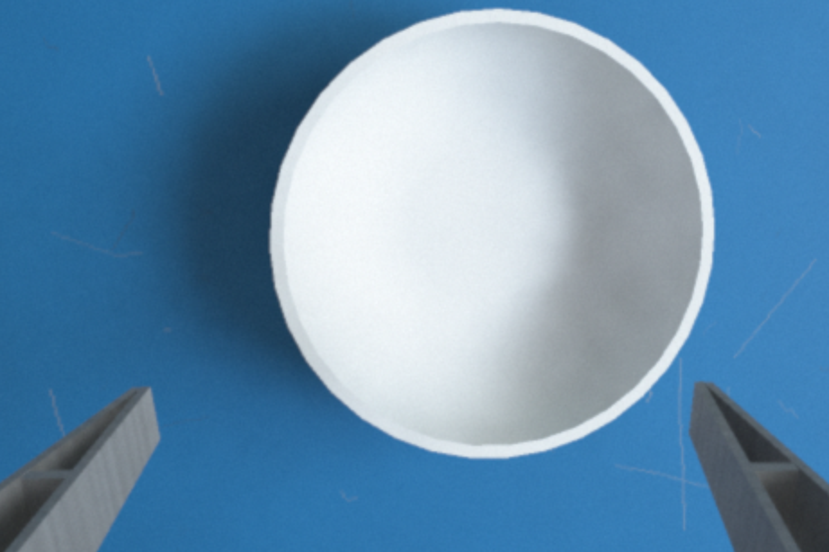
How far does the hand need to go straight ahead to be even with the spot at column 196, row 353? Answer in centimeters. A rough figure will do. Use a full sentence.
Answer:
In the gripper's forward direction, the gap from the tips to the spot at column 196, row 353 measures 6 centimeters.
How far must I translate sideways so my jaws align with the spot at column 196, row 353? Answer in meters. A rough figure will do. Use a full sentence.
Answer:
For the fingers to line up with the spot at column 196, row 353, the hand should shift 0.07 meters left.
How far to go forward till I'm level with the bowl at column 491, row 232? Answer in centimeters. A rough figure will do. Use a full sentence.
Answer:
Ignoring sideways offset, the bowl at column 491, row 232 is ahead of the fingertips along the tool axis by 8 centimeters.
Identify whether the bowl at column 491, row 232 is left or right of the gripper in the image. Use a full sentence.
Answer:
From the hand's current position, the bowl at column 491, row 232 is to the right.
